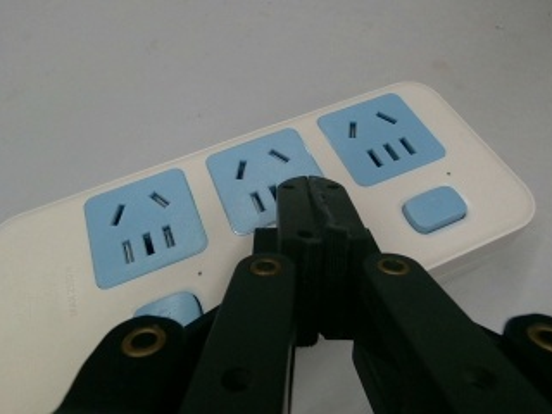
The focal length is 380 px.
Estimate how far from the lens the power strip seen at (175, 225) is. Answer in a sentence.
The power strip seen at (175, 225) lies at roughly 11.6 cm from the camera.
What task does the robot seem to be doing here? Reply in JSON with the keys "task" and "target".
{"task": "reaching toward or pressing something with closed gripper jaws", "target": "white power strip with blue sockets"}
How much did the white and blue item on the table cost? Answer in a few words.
Can't tell from the photo.
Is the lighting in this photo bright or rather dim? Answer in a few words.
Rather dim.
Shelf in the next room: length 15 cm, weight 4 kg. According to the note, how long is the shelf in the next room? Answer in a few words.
15 cm
